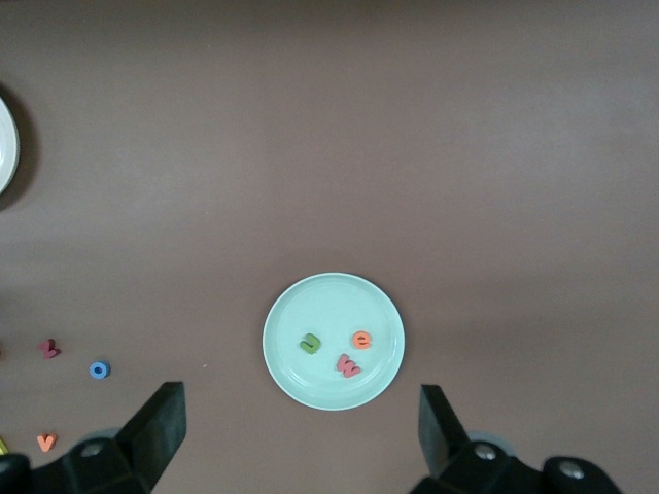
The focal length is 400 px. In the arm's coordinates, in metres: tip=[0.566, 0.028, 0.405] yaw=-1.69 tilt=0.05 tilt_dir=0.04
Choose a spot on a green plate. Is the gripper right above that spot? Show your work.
Green plate: pixel (309, 386)
Where the gripper would land: (323, 274)
Error right in the picture ≈ -0.024 m
Error up in the picture ≈ -0.165 m
Picture right, in the arm's axes = (cos(yaw), sin(yaw)) = (cos(-1.69), sin(-1.69)) = (-0.119, -0.993)
Picture up, in the arm's axes = (-sin(yaw), cos(yaw)) = (0.993, -0.119)
Move = error right · picture right + error up · picture up = -0.024 · (-0.119, -0.993) + (-0.165) · (0.993, -0.119) = (-0.161, 0.043) m
Goal = tip + move = (0.566, 0.028) + (-0.161, 0.043) = (0.405, 0.071) m
Distance to move = √((-0.161)² + 0.043²) = 0.167 m
Lined up (within 0.02 m)? 0.167 ≥ 0.02, so no
